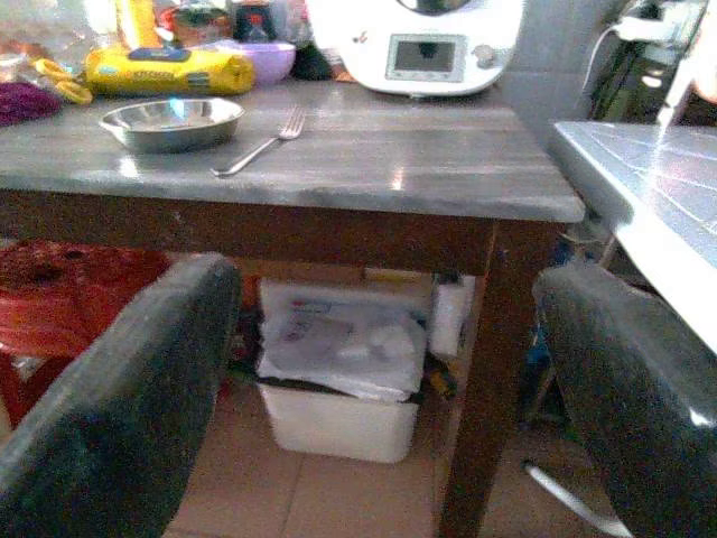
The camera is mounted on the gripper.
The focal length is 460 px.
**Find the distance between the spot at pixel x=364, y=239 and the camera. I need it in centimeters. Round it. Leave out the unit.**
43

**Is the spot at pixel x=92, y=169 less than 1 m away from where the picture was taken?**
Yes

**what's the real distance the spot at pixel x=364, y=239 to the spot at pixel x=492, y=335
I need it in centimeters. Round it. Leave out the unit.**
17

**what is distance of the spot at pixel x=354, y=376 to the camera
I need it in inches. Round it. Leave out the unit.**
34

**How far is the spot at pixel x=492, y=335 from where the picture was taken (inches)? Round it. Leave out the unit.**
19

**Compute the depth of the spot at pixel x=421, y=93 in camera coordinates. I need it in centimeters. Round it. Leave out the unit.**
71

